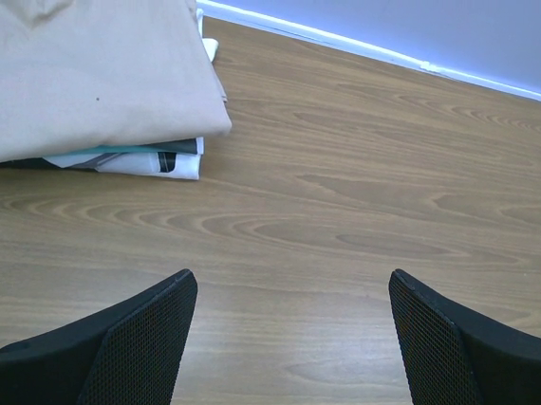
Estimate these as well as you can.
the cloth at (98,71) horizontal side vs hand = left
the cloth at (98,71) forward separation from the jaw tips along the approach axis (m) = 0.239
